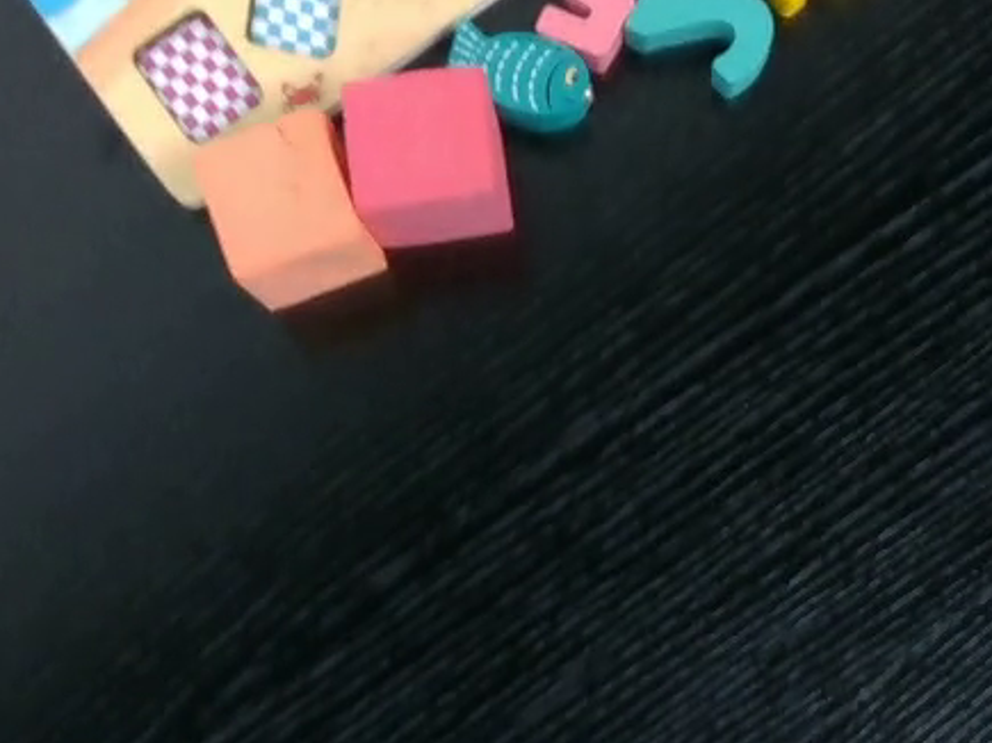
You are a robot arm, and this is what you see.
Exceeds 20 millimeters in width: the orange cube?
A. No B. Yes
B.
